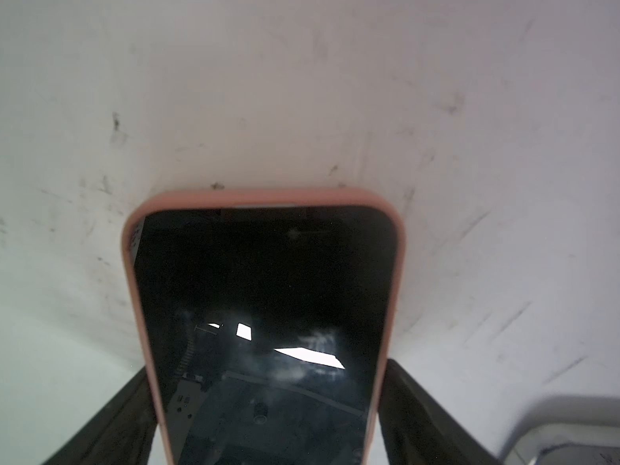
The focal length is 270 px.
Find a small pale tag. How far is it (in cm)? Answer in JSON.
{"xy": [136, 237], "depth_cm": 6.7}
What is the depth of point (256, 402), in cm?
8.6
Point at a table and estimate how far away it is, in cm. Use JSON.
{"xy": [307, 93], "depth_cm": 6.8}
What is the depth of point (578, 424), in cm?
11.1
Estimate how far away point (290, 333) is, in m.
0.078
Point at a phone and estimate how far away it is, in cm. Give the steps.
Position in the image: (265, 277)
Endpoints: (137, 326), (392, 326)
Apparent span = 392 − 137 = 255 px
Actual span ≈ 7.3 cm
Distance = focal length × actual span / apparent span = 270 × 7.3 / 255 = 7.7 cm
